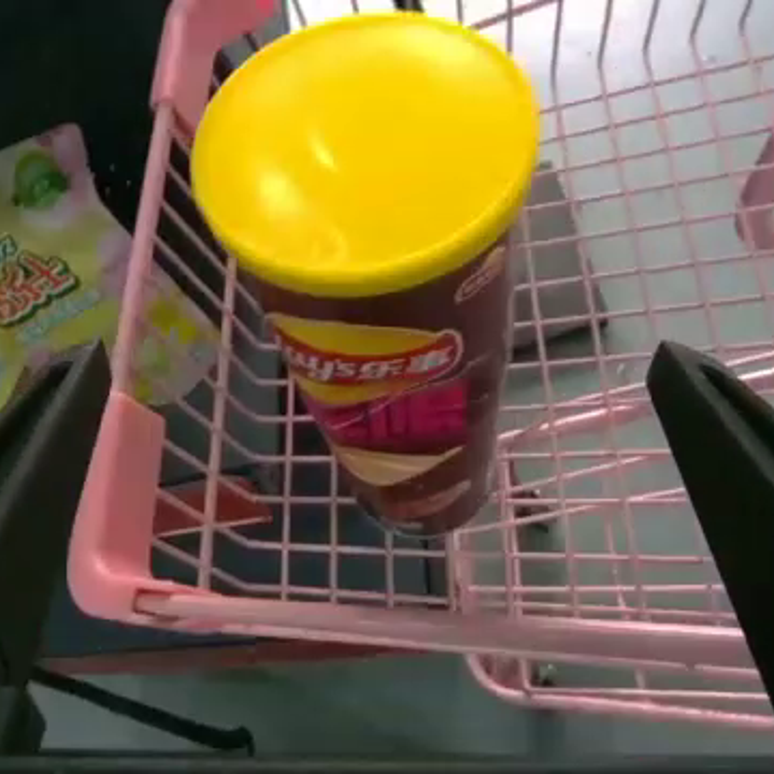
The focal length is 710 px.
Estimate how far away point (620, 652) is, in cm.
16.0
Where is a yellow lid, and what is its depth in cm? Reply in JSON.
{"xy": [370, 130], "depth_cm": 14.1}
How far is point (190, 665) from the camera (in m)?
0.92
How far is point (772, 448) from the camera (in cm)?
9.3
